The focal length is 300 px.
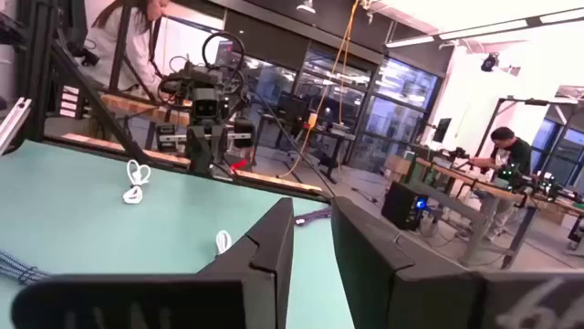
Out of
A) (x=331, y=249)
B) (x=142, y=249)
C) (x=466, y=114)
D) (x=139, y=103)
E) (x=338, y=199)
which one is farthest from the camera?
(x=466, y=114)

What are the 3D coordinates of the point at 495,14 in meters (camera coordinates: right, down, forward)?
(2.493, -1.792, 3.535)

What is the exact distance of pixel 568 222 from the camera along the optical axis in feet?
16.806

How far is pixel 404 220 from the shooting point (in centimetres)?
354.5

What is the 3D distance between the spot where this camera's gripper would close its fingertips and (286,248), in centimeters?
3.7

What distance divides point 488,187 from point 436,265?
3.414 m

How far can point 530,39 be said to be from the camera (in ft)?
14.010

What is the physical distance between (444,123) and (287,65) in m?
2.545

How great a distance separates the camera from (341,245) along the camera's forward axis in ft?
0.298

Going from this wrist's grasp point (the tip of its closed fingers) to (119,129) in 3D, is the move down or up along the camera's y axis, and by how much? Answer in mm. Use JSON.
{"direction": "up", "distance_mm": 95}

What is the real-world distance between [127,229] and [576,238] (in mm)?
6473

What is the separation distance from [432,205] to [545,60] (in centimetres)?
279.6

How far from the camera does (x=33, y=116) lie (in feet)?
2.056

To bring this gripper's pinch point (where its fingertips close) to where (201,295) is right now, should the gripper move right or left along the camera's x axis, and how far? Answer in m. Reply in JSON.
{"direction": "left", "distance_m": 0.021}

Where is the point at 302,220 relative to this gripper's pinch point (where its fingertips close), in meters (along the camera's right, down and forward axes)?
(0.018, 0.111, 0.554)

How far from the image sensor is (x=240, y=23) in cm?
467.2

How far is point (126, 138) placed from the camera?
68.4 centimetres

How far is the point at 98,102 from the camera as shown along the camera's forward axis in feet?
2.127

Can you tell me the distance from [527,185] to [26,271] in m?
3.871

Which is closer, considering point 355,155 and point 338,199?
point 338,199

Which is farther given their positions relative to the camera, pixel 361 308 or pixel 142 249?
pixel 142 249

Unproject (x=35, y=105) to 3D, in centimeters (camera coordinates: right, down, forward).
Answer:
(-54.1, -12.1, 62.3)

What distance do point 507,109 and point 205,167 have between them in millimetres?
4319

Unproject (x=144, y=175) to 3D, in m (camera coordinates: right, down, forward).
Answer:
(-0.322, 0.029, 0.655)

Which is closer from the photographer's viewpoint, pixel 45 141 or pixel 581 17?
pixel 45 141

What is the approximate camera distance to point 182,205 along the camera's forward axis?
58.0 centimetres

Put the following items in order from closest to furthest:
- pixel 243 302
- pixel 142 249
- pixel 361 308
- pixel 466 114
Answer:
pixel 243 302, pixel 361 308, pixel 142 249, pixel 466 114
